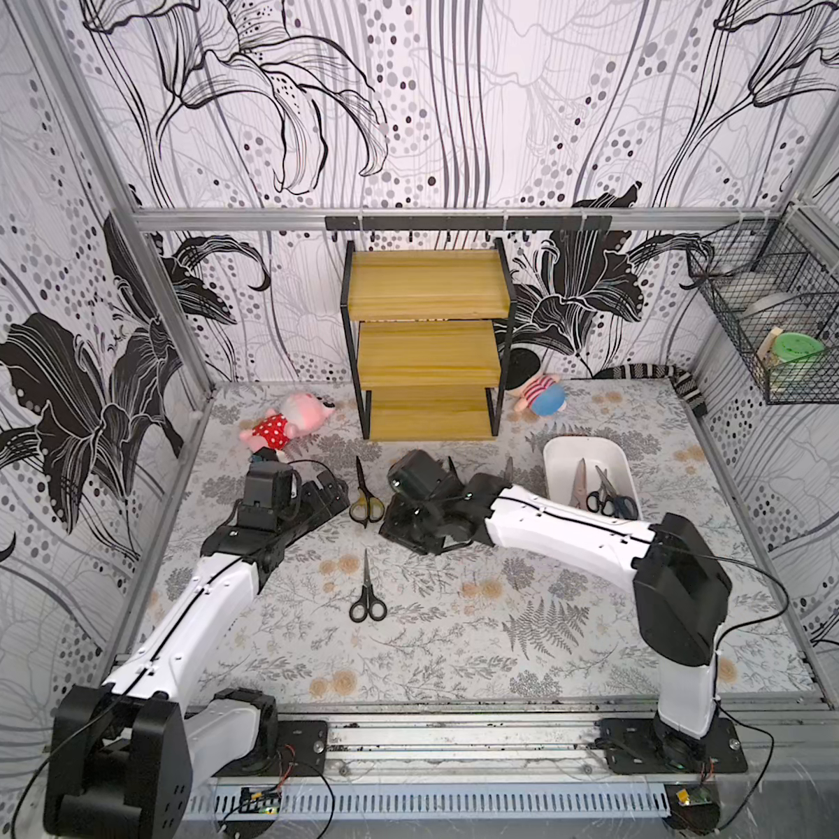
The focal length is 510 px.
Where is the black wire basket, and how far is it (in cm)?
(798, 312), 80.2 cm
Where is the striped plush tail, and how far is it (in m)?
(682, 379), 1.234 m
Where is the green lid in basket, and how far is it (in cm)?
(788, 347), 81.0 cm
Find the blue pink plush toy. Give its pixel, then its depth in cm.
(545, 396), 113.8 cm
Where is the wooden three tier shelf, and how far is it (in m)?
(427, 328), 1.134 m
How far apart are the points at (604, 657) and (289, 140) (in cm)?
99.7
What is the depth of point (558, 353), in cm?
120.9
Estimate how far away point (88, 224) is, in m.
0.846
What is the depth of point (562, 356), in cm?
122.1
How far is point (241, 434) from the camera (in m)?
1.077
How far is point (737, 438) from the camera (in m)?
1.106
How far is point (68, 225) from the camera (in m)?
0.792
